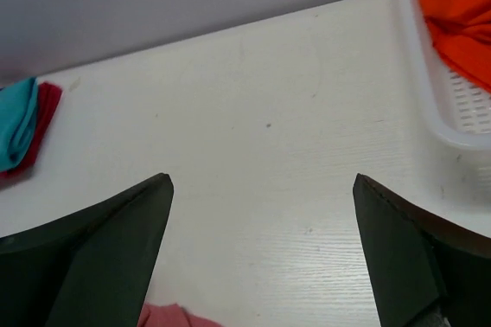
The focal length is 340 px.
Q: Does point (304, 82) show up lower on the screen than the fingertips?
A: no
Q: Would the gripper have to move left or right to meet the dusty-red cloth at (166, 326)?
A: left
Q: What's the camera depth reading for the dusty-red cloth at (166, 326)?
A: around 36.2 cm
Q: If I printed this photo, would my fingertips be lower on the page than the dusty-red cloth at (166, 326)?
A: no
